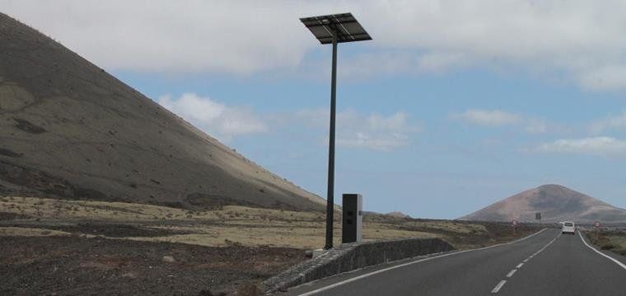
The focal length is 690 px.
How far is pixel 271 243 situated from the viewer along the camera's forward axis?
34.6 meters

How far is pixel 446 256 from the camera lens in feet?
86.9

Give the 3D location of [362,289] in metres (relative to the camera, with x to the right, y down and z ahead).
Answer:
(1.02, 2.94, 14.22)

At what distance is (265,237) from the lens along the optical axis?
1529 inches

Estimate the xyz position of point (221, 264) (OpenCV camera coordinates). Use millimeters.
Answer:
(-2773, 3539, 20891)

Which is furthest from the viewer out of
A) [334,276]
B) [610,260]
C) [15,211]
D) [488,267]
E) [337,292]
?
[15,211]

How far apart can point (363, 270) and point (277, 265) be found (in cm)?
307

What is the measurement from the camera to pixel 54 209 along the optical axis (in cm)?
5106

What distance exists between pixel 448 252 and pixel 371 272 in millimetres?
13239

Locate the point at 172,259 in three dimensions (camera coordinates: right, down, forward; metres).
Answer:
(-4.50, 3.56, 21.97)

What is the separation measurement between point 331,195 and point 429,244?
9.90 m

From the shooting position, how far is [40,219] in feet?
143

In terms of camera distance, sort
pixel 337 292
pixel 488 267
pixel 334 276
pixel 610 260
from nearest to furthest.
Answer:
pixel 337 292, pixel 334 276, pixel 488 267, pixel 610 260

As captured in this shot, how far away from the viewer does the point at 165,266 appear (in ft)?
65.4

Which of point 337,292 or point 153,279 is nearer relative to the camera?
point 337,292

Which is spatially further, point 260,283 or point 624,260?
point 624,260

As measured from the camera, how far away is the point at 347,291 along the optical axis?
45.6ft

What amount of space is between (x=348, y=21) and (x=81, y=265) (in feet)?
34.4

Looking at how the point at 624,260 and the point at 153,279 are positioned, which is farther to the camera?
the point at 624,260

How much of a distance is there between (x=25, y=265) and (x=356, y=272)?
10.0 m

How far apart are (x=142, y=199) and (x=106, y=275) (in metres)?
63.0

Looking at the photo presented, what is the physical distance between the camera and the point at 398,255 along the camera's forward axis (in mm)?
23297

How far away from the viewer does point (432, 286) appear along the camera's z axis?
48.9 feet
